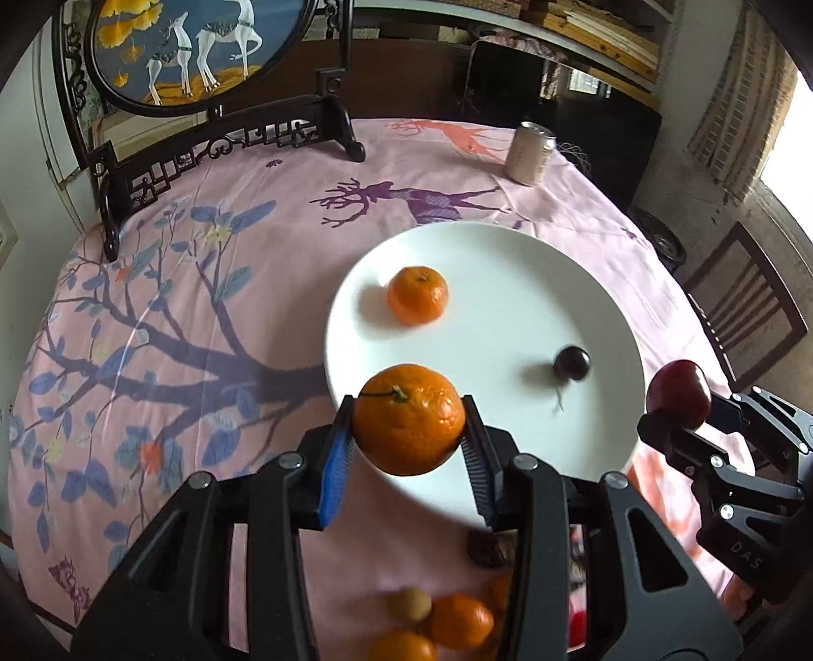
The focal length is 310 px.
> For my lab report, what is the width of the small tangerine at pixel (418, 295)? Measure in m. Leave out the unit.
0.046
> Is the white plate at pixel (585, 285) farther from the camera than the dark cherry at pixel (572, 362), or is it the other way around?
white plate
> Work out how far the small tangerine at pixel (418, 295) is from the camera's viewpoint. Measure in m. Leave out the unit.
0.217
